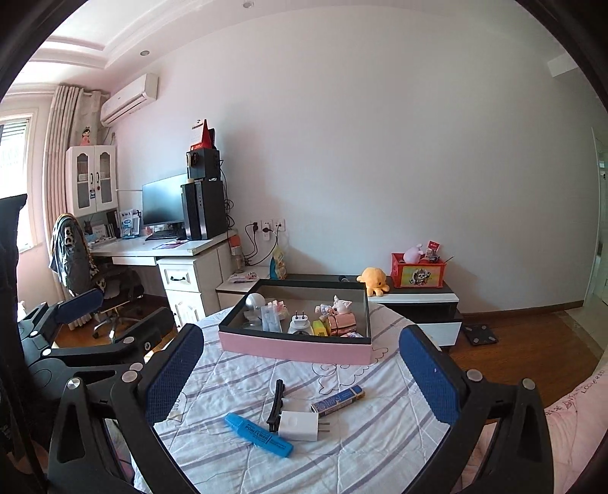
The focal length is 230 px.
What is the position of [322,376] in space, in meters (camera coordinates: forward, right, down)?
(0.357, 0.038, 0.193)

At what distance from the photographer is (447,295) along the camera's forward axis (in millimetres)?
1194

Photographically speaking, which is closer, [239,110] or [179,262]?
[179,262]

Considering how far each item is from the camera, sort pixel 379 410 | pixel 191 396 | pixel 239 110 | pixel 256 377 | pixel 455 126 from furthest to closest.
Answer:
pixel 239 110 → pixel 455 126 → pixel 256 377 → pixel 191 396 → pixel 379 410

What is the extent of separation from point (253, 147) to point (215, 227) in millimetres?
616

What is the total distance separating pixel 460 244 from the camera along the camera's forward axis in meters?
1.380

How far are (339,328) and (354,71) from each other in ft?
5.416

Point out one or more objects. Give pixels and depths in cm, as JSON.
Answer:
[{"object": "white charger", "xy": [300, 426], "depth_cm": 24.3}, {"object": "red crate", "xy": [418, 272], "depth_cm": 129.9}, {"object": "striped cloth", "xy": [380, 437], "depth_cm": 22.4}, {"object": "low dark cabinet", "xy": [418, 300], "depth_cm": 118.5}, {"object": "yellow plush", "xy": [374, 279], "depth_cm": 128.7}, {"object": "black hair clip", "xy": [276, 405], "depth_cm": 28.5}]

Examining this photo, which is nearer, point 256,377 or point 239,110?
point 256,377

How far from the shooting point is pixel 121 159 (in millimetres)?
1757

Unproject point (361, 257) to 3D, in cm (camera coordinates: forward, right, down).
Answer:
(155.9, 42.2, -2.3)

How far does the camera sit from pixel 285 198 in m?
1.547

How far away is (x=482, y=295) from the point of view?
1.433 metres

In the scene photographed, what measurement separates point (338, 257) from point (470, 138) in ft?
4.387

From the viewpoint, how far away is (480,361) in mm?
1067

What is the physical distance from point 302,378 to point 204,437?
0.617 ft

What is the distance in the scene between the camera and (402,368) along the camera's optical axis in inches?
13.55

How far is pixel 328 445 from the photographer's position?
22.4 centimetres
